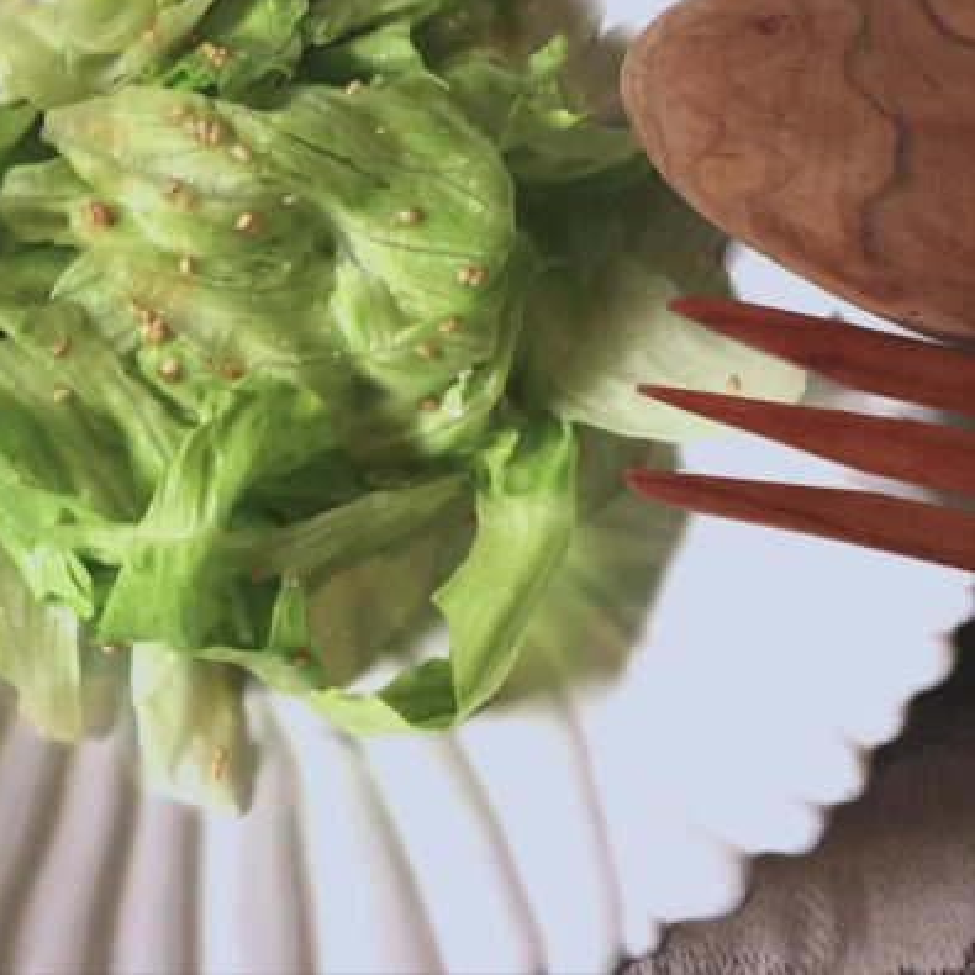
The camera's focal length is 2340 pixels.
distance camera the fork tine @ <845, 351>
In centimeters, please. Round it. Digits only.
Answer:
33
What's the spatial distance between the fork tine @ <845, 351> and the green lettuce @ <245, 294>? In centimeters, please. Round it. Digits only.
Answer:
9
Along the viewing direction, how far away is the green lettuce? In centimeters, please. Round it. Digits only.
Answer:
37
